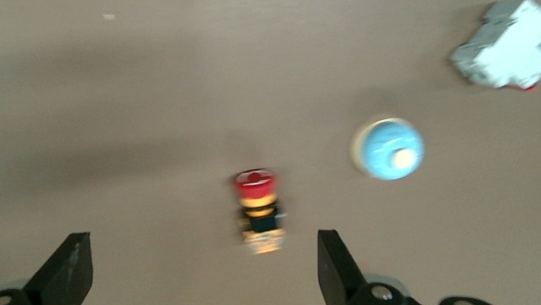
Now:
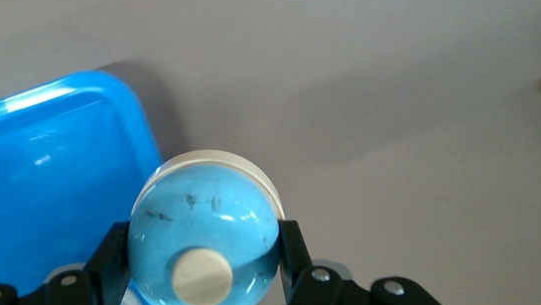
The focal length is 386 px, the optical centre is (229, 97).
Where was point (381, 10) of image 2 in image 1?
[122, 100]
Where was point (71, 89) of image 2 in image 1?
out of view
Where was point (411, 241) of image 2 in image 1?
[116, 275]
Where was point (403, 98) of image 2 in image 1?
[127, 169]
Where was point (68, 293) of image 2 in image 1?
on the gripper
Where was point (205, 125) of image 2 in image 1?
out of view
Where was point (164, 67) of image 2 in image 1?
out of view
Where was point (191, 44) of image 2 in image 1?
out of view
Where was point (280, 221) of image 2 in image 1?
on the gripper
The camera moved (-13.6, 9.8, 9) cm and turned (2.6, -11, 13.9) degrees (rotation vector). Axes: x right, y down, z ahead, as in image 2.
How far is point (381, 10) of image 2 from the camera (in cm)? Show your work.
In image 1: (122, 100)
Lens distortion: small
With the camera's turn undone = (122, 100) rotated by (-2.6, 11, -13.9) degrees = (204, 133)
Disparity in x = 204 - 381 = -177 px
Pixels from centre = 204 - 229 = -25 px
Depth = (focal length · move right - pixels from centre · move ahead) / disparity = (386 · (-13.6) - (-25) · 9) / (-177) = (-5249.6 - (-225)) / (-177) = -5024.6 / (-177) = 28.4 cm
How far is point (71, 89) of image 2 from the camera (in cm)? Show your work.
In image 1: out of view, so can't triangulate
Estimated depth ≈ 25.9 cm
